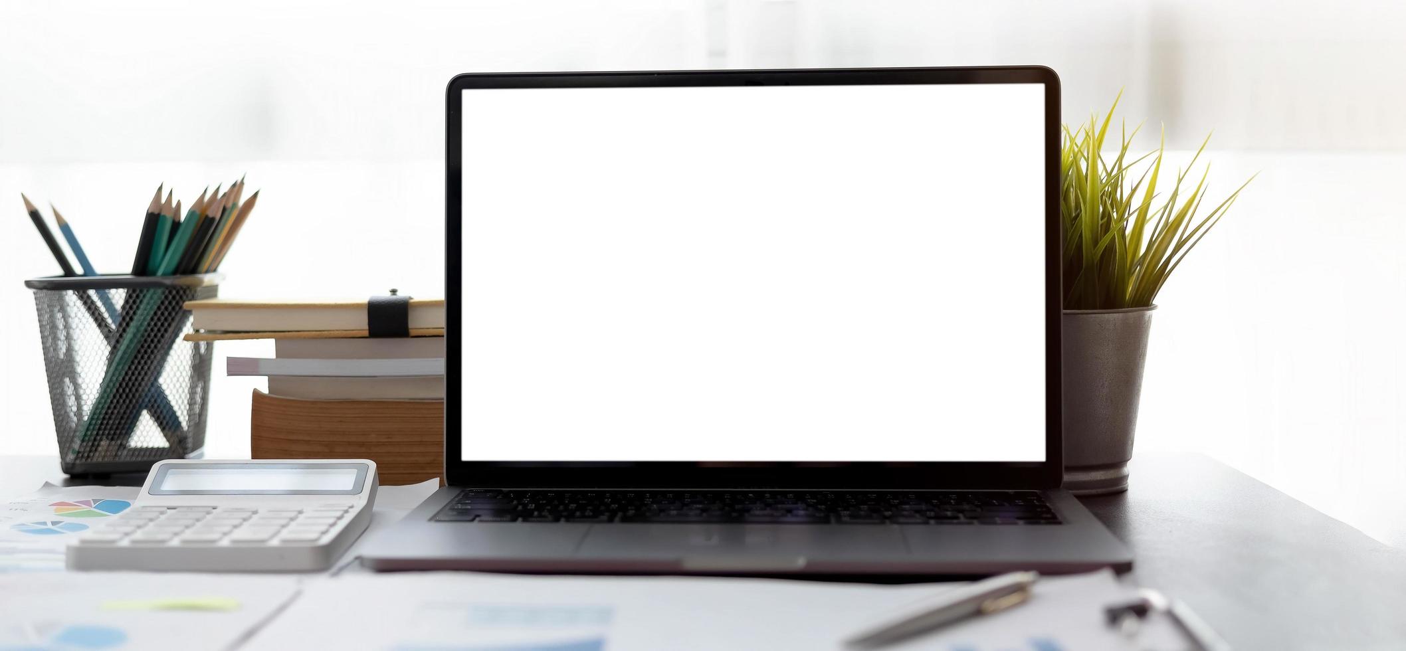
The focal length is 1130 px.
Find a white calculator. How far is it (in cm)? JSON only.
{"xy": [236, 517], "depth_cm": 48.2}
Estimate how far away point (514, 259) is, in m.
0.539
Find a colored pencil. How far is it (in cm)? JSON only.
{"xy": [142, 312], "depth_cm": 62.2}
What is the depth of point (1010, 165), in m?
0.533
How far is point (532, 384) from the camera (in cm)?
53.5
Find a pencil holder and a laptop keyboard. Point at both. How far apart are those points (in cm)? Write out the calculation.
Pencil holder: pixel (124, 369), depth ≈ 62.1 cm
Laptop keyboard: pixel (751, 505), depth ≈ 50.5 cm
Difference in the image plane ≈ 34.3 cm
Depth difference = 62.1 - 50.5 = 11.6 cm
Distance = √(difference in the image plane² + depth difference²) = √(34.3² + 11.6²) = 36.2 cm
